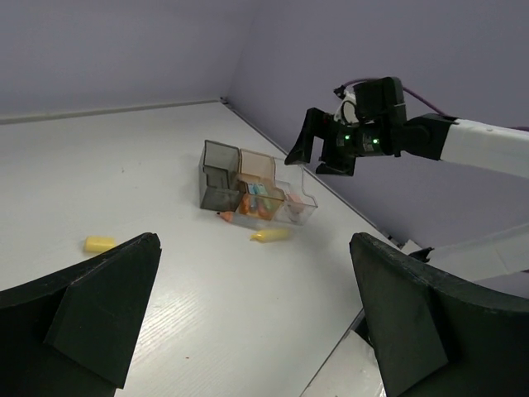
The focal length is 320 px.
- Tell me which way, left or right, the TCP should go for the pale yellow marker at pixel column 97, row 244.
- From what I can see, left.
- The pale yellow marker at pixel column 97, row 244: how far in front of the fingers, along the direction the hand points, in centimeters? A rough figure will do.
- Close to 17 cm.
